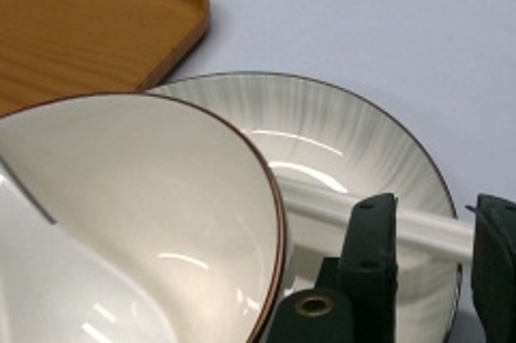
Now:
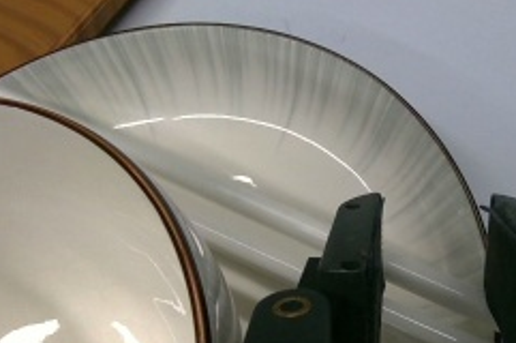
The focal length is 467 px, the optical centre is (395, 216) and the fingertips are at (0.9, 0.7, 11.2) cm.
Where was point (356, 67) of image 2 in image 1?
[348, 93]
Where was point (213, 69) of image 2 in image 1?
[241, 103]
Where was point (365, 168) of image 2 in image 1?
[356, 163]
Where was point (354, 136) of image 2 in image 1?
[346, 142]
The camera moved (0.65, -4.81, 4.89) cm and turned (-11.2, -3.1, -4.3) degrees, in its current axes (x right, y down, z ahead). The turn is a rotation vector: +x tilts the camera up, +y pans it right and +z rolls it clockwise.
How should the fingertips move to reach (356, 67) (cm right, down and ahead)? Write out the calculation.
In image 1: (348, 93)
Lens distortion: small
With the camera's turn undone = (348, 93) rotated by (11.2, 3.1, 4.3) degrees = (384, -13)
Shift in y = -13 - 67 = -80 px
Pixels from centre = -13 - 216 = -229 px
Depth = (focal length * move down - pixels from centre * move ahead) / shift = (467 * (-4.81) - (-229) * 4.89) / (-80) = (-2246.27 - (-1119.81)) / (-80) = -1126.46 / (-80) = 14.1 cm
Right of the camera = (x - centre x) * depth / focal length = (356 - 395) * 14.1 / 467 = -1.2 cm
Down from the camera = (y - centre y) * depth / focal length = (67 - 216) * 14.1 / 467 = -4.5 cm
Offset = (right, down, depth) - fingertips = (-1.2, -4.5, 14.1) - (0.9, 0.7, 11.2) = (-2.1, -5.2, 2.9) cm
Between the fingers? no
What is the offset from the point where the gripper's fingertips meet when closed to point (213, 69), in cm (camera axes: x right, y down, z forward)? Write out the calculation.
In image 1: (241, 103)
Lens distortion: small
With the camera's turn undone = (241, 103) rotated by (11.2, 3.1, 4.3) degrees = (271, -8)
Shift in y = -8 - 69 = -77 px
Pixels from centre = -8 - 216 = -224 px
Depth = (focal length * move down - pixels from centre * move ahead) / shift = (467 * (-4.81) - (-224) * 4.89) / (-77) = (-2246.27 - (-1095.36)) / (-77) = -1150.91 / (-77) = 14.9 cm
Right of the camera = (x - centre x) * depth / focal length = (213 - 395) * 14.9 / 467 = -5.8 cm
Down from the camera = (y - centre y) * depth / focal length = (69 - 216) * 14.9 / 467 = -4.7 cm
Offset = (right, down, depth) - fingertips = (-5.8, -4.7, 14.9) - (0.9, 0.7, 11.2) = (-6.7, -5.4, 3.7) cm
Between the fingers? no
